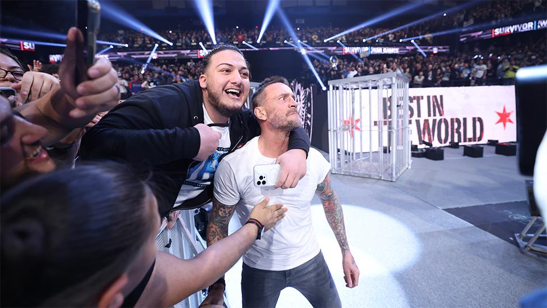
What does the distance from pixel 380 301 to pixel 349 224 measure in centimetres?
170

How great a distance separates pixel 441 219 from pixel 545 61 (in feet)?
53.0

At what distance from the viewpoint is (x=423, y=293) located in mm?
2865

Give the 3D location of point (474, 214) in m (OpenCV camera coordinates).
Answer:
(3.26, 0.97, 4.71)

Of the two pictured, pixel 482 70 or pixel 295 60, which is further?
pixel 295 60

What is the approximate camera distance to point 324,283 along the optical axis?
1903mm

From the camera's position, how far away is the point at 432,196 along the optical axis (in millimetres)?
5574

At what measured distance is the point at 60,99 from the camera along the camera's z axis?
3.20ft

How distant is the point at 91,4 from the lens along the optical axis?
2.31ft

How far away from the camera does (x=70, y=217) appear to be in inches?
23.2

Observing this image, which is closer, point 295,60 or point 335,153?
point 335,153

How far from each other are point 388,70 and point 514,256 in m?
15.0

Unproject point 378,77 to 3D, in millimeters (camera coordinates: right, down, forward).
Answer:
(2263, -1662, 6293)

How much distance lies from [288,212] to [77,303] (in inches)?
53.6

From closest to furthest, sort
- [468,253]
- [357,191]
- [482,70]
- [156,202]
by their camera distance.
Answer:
[156,202]
[468,253]
[357,191]
[482,70]

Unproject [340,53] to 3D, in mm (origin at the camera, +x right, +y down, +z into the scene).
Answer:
(4611, -6907, 20016)

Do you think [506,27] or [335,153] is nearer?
[335,153]

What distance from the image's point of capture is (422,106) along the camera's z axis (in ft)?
33.3

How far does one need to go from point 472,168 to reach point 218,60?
26.3 ft

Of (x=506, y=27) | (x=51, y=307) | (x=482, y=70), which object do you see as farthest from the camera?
(x=506, y=27)

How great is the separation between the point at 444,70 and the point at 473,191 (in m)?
12.5

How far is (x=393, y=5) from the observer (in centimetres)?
2372

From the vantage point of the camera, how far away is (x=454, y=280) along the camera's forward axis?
120 inches
